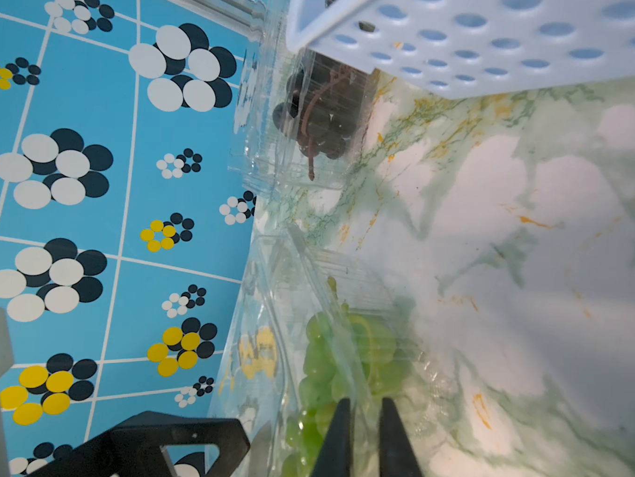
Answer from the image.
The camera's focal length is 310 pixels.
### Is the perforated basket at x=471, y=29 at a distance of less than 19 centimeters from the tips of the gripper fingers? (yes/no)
Yes

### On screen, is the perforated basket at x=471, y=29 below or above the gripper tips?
Above

